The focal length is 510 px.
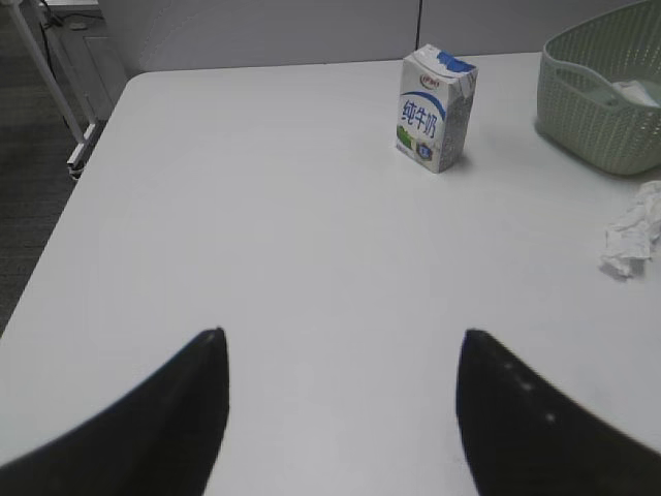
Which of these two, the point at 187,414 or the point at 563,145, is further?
the point at 563,145

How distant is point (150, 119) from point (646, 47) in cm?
58.5

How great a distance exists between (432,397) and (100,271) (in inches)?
11.97

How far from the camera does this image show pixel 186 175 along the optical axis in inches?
21.28

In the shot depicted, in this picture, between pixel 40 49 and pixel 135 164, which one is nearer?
pixel 135 164

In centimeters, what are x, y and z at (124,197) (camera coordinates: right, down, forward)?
(-21.4, -3.6, 52.1)

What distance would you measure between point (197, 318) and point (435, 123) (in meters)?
0.283

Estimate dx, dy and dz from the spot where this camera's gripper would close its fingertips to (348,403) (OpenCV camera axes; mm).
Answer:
(8, 88, 239)

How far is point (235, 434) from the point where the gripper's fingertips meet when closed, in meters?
0.261

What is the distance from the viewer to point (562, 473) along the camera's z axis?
6.9 centimetres

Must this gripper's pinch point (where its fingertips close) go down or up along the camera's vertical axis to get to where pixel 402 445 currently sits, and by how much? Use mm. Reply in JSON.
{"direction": "down", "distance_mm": 109}

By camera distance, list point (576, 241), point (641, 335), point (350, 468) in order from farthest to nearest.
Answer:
point (576, 241) → point (641, 335) → point (350, 468)

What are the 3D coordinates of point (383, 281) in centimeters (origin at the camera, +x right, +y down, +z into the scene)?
(4.3, 4.2, 43.1)

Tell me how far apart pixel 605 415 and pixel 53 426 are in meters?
0.380

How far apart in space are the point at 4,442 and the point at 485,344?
0.375m

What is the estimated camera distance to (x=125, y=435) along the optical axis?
75 mm

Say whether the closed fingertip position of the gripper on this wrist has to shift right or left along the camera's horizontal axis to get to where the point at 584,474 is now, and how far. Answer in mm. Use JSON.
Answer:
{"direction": "right", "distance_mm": 30}

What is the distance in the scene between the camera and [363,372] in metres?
0.375

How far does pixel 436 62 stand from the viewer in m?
0.474

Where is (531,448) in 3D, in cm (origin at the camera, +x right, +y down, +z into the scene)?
(3.1, 3.4, 8.0)

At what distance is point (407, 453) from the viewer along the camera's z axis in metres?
0.335

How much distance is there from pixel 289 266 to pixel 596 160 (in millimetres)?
319

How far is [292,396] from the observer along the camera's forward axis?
0.365 m

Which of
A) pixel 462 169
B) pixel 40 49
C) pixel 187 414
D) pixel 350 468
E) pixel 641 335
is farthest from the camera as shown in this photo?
pixel 40 49

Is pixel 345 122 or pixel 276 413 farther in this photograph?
pixel 345 122

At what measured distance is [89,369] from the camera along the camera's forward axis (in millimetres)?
388

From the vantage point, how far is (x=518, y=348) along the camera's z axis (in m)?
0.383
